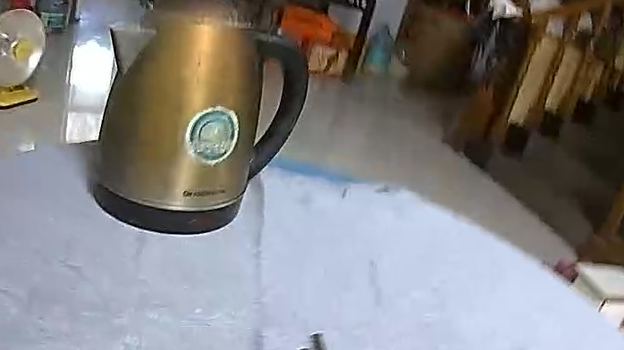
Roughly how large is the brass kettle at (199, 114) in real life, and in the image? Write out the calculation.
Real size ~ 20.9 cm
Edges: (147, 229), (242, 20)
Size in pixels = sqrt((242 - 147)**2 + (229 - 20)**2) = 230 px
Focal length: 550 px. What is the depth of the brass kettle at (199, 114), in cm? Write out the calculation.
Depth = focal length * real size / size in pixels = 550 * 20.9 / 230 = 50.0 cm
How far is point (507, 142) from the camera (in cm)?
312.5
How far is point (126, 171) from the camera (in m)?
0.48
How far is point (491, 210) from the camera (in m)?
2.55
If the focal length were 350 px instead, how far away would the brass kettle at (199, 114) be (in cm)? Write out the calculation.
Depth = focal length * real size / size in pixels = 350 * 20.9 / 230 = 31.8 cm
